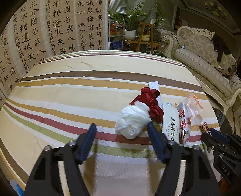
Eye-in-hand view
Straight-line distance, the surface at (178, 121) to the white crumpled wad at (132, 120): 0.08 metres.
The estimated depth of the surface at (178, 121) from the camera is 0.12 metres.
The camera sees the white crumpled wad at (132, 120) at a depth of 0.11 metres.
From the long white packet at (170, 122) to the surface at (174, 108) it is 0.03 metres.
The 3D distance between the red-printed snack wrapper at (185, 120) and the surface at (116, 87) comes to 0.14 metres.
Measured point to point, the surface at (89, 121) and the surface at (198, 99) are 0.26 metres apart.
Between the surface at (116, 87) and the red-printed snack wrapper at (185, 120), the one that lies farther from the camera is the surface at (116, 87).
